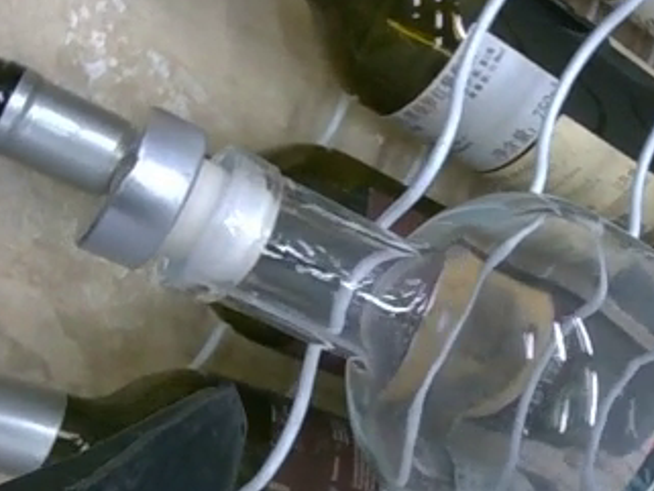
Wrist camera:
**Question:** Which is closer to where the photo was taken from, the point at 131,170 or the point at 422,210?
[A] the point at 422,210
[B] the point at 131,170
**Answer:** B

**Question:** How far off is the point at 422,210 from the point at 469,17?
[A] 39 mm
[B] 119 mm
[C] 68 mm
[D] 23 mm
**Answer:** C

**Question:** Verify: the point at 72,115 has smaller depth from the camera than the point at 575,345.
[A] Yes
[B] No
**Answer:** B

**Question:** What's the distance from my viewpoint to the point at 88,49?
[A] 183 mm
[B] 101 mm
[C] 605 mm
[D] 333 mm
**Answer:** D

